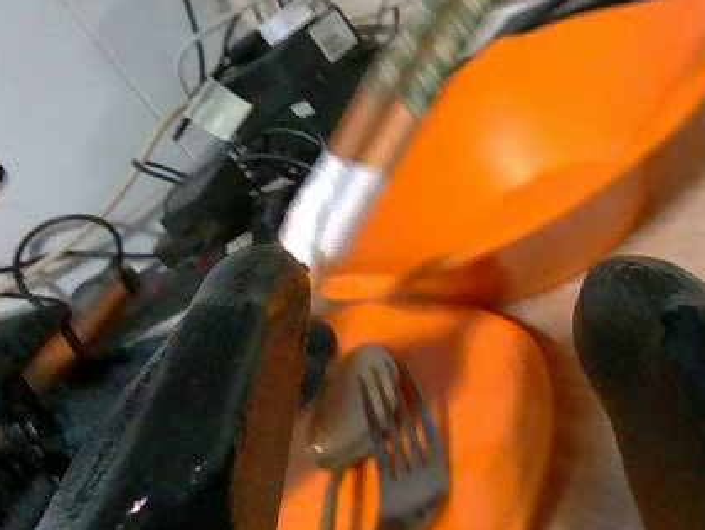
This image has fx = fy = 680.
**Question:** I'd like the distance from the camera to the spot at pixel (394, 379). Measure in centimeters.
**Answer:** 24.1 cm

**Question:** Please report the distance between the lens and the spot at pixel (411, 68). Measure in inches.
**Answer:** 4.9 in

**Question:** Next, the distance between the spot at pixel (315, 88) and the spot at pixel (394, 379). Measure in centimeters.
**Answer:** 39.1 cm

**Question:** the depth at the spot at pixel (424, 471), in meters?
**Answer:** 0.196 m

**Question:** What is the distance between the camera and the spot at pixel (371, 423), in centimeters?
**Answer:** 22.9 cm

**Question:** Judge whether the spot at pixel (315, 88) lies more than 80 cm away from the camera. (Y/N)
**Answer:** N

